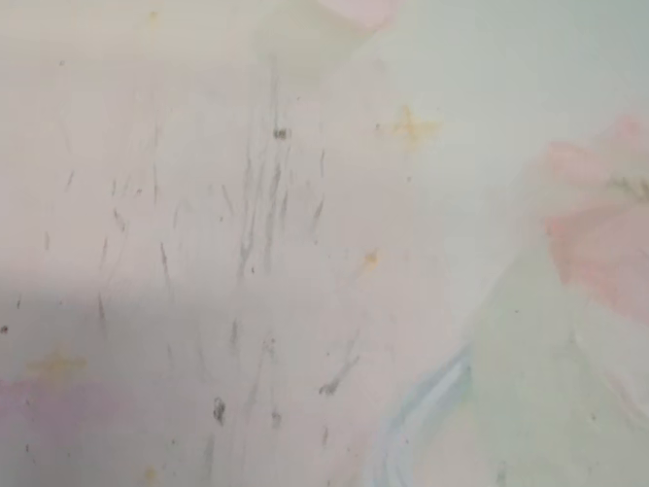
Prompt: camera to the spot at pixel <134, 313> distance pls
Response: 262 mm.

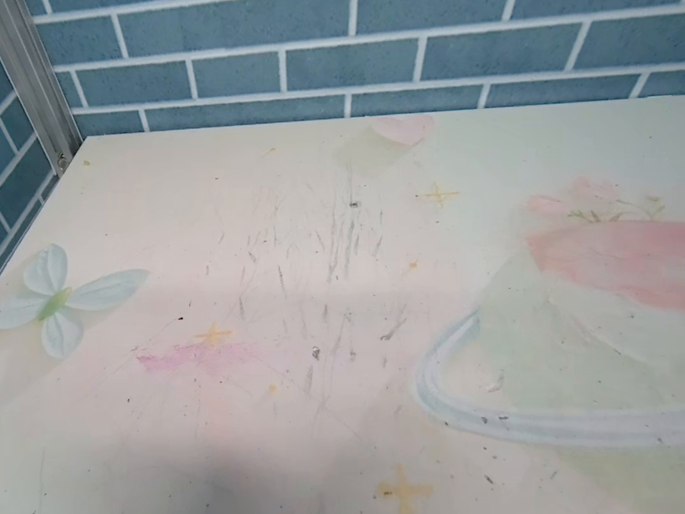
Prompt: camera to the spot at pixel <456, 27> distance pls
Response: 448 mm.

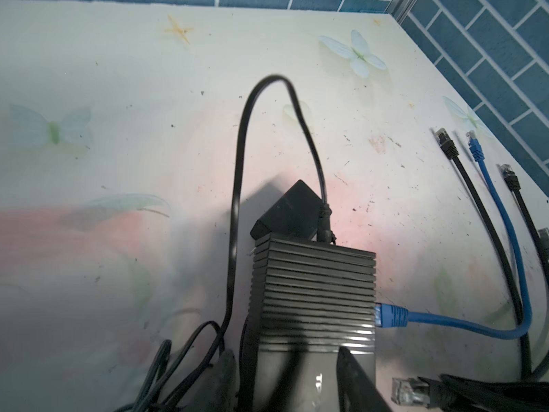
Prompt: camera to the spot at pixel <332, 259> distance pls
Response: 121 mm.

